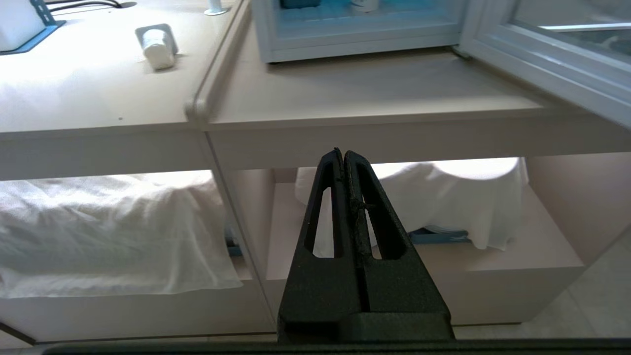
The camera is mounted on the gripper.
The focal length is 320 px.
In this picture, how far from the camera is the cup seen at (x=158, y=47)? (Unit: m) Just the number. 0.560
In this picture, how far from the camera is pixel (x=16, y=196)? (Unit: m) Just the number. 0.818
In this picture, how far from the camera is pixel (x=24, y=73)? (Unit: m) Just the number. 0.603
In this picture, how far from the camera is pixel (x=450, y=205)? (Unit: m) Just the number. 0.754
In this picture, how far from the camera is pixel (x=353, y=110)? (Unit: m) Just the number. 0.471
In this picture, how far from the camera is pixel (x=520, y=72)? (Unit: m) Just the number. 0.463
